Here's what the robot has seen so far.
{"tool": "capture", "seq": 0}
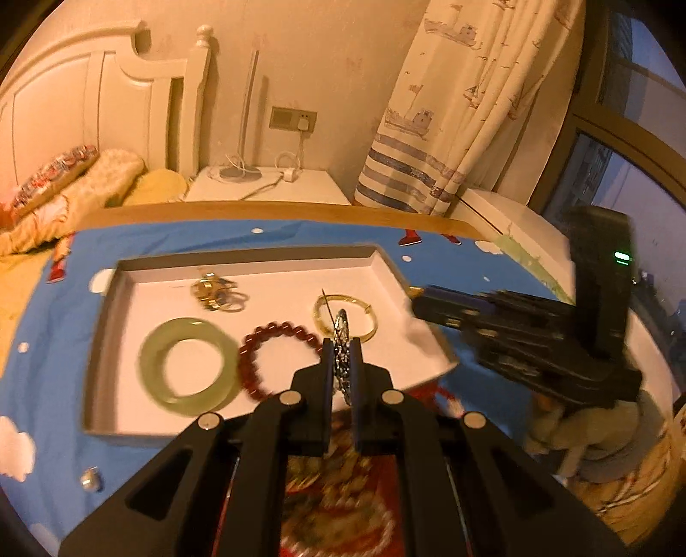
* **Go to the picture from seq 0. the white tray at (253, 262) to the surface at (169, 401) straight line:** 161 mm
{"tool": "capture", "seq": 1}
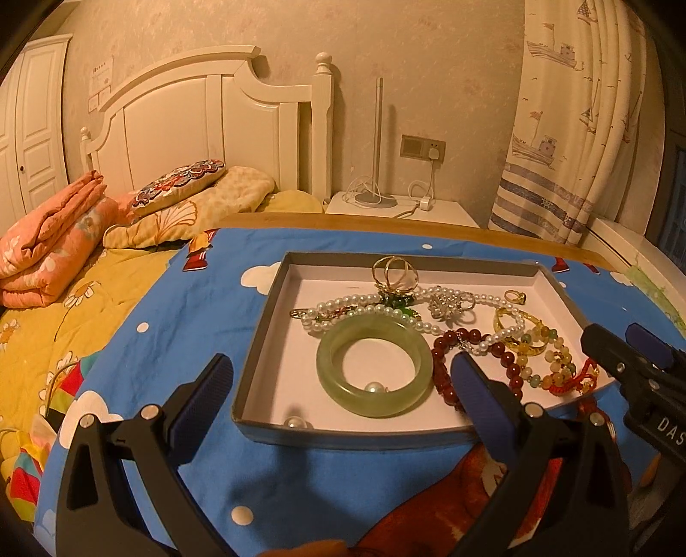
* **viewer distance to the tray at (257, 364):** 157 mm
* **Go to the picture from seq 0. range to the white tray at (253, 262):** 261 mm
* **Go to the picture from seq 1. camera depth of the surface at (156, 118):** 814 mm
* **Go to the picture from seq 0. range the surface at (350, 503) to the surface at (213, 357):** 147 mm
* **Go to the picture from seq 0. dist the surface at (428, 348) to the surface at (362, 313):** 74 mm
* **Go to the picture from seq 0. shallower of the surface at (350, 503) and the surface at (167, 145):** The surface at (350, 503)
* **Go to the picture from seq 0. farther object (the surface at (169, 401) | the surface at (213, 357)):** The surface at (213, 357)
